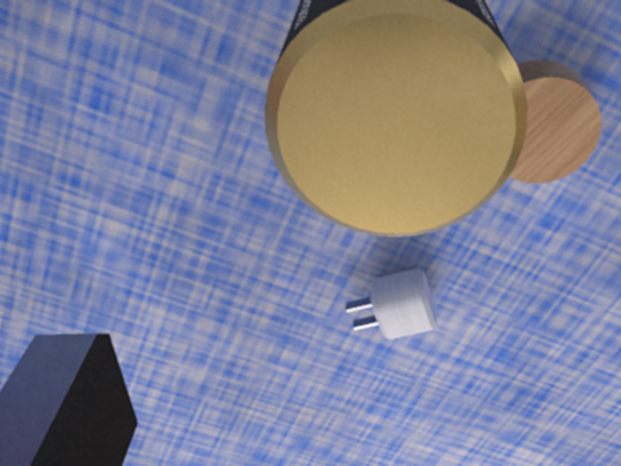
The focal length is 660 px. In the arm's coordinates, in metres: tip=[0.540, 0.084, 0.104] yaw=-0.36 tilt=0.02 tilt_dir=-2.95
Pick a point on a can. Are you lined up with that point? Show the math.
Can: pixel (395, 111)
Going straight down, the gripper lands at: (382, 124)
Offset right in the image ≈ 0.003 m
Offset up in the image ≈ 0.003 m
Image right, in the arm's axes = (cos(yaw), sin(yaw)) = (cos(-0.36), sin(-0.36)) = (0.936, -0.352)
Image up, in the arm's axes = (-sin(yaw), cos(yaw)) = (0.352, 0.936)
Move = offset right × image right + offset up × image up = 0.003 × (0.936, -0.352) + 0.003 × (0.352, 0.936) = (0.004, 0.002) m
New position = tip + move = (0.540, 0.084) + (0.004, 0.002) = (0.544, 0.086) m
Length of the move = √(0.004² + 0.002²) = 0.004 m
Lined up (within 0.02 m)? 0.004 < 0.02, so yes
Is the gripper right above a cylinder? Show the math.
Cylinder: pixel (555, 123)
Going straight down, the gripper lands at: (382, 124)
Offset right in the image ≈ 0.072 m
Offset up in the image ≈ -0.041 m
Image right, in the arm's axes = (cos(yaw), sin(yaw)) = (cos(-0.36), sin(-0.36)) = (0.936, -0.352)
Image up, in the arm's axes = (-sin(yaw), cos(yaw)) = (0.352, 0.936)
Move = offset right × image right + offset up × image up = 0.072 × (0.936, -0.352) + (-0.041) × (0.352, 0.936) = (0.053, -0.064) m
New position = tip + move = (0.540, 0.084) + (0.053, -0.064) = (0.593, 0.020) m
Length of the move = √(0.053² + (-0.064)²) = 0.083 m
Lined up (within 0.02 m)? 0.083 ≥ 0.02, so no
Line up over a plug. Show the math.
Plug: pixel (397, 304)
Going straight down, the gripper lands at: (382, 124)
Offset right in the image ≈ 0.006 m
Offset up in the image ≈ -0.136 m
Image right, in the arm's axes = (cos(yaw), sin(yaw)) = (cos(-0.36), sin(-0.36)) = (0.936, -0.352)
Image up, in the arm's axes = (-sin(yaw), cos(yaw)) = (0.352, 0.936)
Move = offset right × image right + offset up × image up = 0.006 × (0.936, -0.352) + (-0.136) × (0.352, 0.936) = (-0.042, -0.129) m
New position = tip + move = (0.540, 0.084) + (-0.042, -0.129) = (0.498, -0.045) m
Length of the move = √((-0.042)² + (-0.129)²) = 0.136 m
Lined up before moving (within 0.02 m)? 0.136 ≥ 0.02, so no
